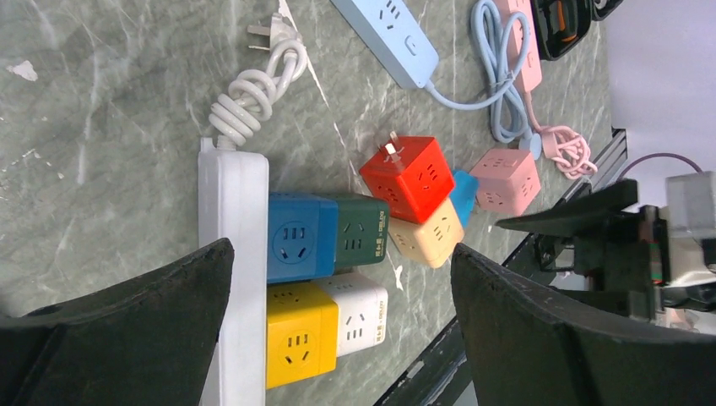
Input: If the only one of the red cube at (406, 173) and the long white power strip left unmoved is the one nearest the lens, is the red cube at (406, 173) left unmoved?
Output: no
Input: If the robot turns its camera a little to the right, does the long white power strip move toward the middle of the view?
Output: no
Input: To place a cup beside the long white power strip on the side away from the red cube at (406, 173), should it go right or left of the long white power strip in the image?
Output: left
